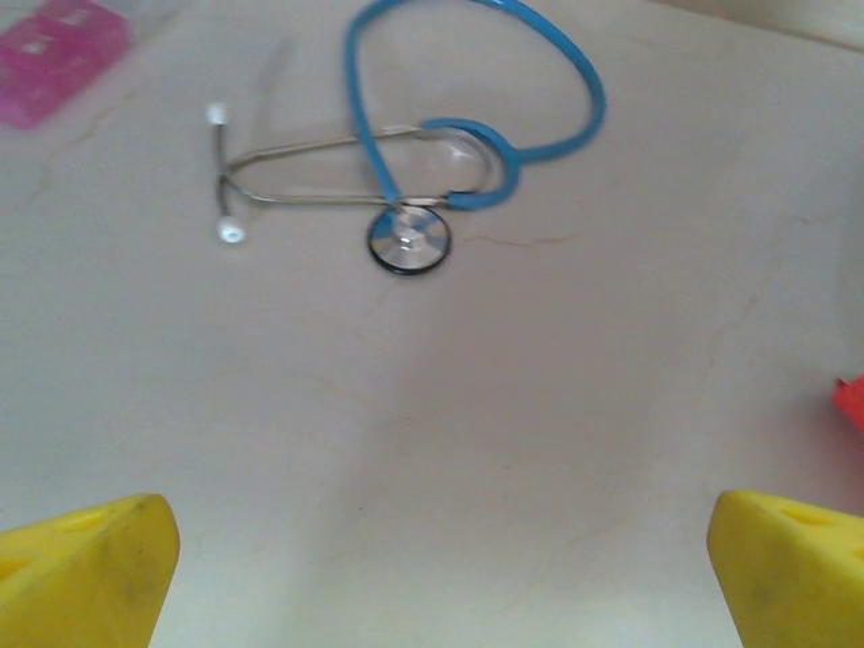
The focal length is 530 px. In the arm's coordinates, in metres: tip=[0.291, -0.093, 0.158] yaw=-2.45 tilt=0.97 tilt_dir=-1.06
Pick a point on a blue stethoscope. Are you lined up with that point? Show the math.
Blue stethoscope: pixel (409, 238)
Going straight down, the gripper lands at: (357, 574)
Offset right in the image ≈ 0.018 m
Offset up in the image ≈ 0.164 m
Image right, in the arm's axes = (cos(yaw), sin(yaw)) = (cos(-2.45), sin(-2.45)) = (-0.770, -0.638)
Image up, in the arm's axes = (-sin(yaw), cos(yaw)) = (0.638, -0.770)
Move = offset right × image right + offset up × image up = 0.018 × (-0.770, -0.638) + 0.164 × (0.638, -0.770) = (0.091, -0.138) m
Target = tip + move = (0.291, -0.093) + (0.091, -0.138) = (0.382, -0.231) m
Distance to move = √(0.091² + (-0.138)²) = 0.165 m
Lined up (within 0.02 m)? 0.165 ≥ 0.02, so no
